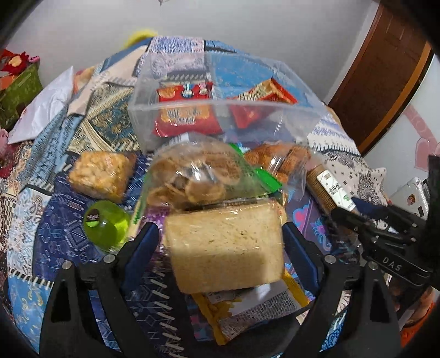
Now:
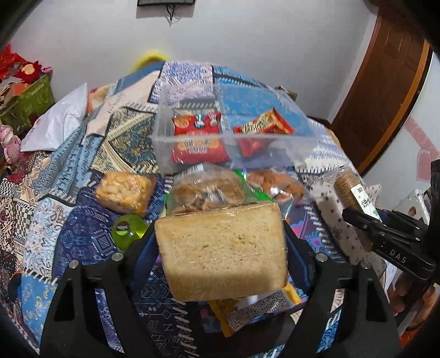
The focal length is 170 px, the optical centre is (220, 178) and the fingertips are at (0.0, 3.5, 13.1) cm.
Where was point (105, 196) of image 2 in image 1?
[78, 180]
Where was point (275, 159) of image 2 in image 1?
[275, 133]
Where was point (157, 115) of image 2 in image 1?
[137, 82]
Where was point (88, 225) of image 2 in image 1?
[62, 216]
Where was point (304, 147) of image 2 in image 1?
[306, 122]
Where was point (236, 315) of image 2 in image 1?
[231, 321]
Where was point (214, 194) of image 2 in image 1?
[200, 171]
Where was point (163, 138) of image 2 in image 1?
[142, 106]
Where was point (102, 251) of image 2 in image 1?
[76, 246]
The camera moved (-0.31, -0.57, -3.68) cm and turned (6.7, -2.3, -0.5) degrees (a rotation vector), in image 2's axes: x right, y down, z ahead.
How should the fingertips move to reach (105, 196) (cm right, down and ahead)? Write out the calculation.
Same point in image 1: (78, 180)
Lens distortion: too large to triangulate
Depth ≈ 17.7 cm
Right of the camera ≈ -14.5 cm
Down from the camera ≈ 2.4 cm
Offset = (right, down, depth) - fingertips = (-14.5, 2.4, 17.7) - (0.0, 3.5, 13.1) = (-14.5, -1.1, 4.6) cm
Would the fingertips close on that exact spot? no
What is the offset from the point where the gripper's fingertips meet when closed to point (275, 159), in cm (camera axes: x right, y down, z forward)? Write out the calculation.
Same point in image 1: (275, 133)
Lens distortion: small
Corrected for the turn = (275, 133) rotated by (-6.7, 2.3, 0.5) degrees = (282, 154)
Shift in x = 282 - 275 = 7 px, too small to triangulate
Depth ≈ 25.9 cm
Right of the camera ≈ 8.8 cm
Down from the camera ≈ -2.9 cm
Offset = (right, down, depth) - fingertips = (8.8, -2.9, 25.9) - (0.0, 3.5, 13.1) = (8.8, -6.4, 12.8) cm
Would the fingertips close on that exact spot? no
